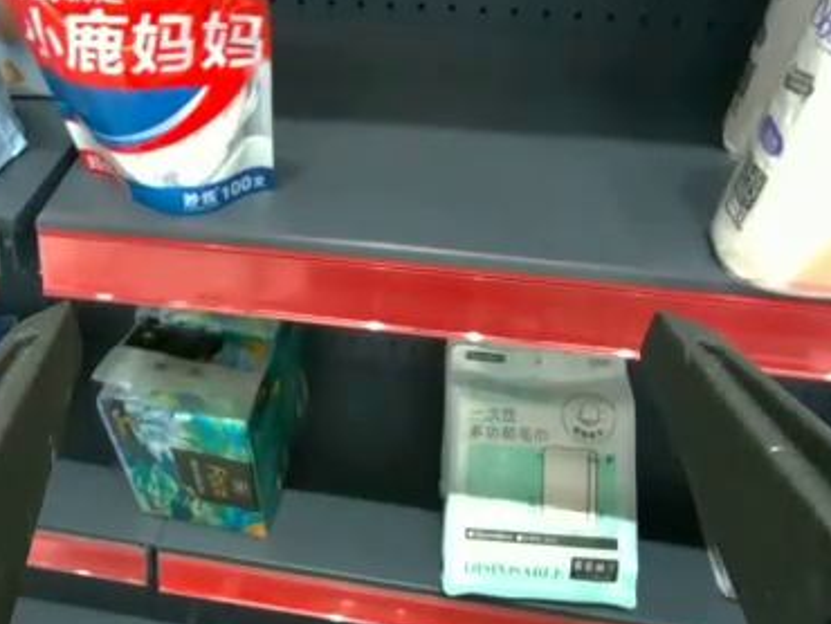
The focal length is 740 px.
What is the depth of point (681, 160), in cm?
46.2
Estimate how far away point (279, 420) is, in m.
0.685
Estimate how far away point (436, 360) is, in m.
0.826
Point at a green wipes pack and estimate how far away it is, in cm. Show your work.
Pixel: (540, 436)
Edge pixels: (443, 475), (634, 475)
Size in pixels = 634 − 443 = 191 px
True size ≈ 17.2 cm
Depth = focal length × true size ÷ size in pixels = 740 × 17.2 ÷ 191 = 66.6 cm
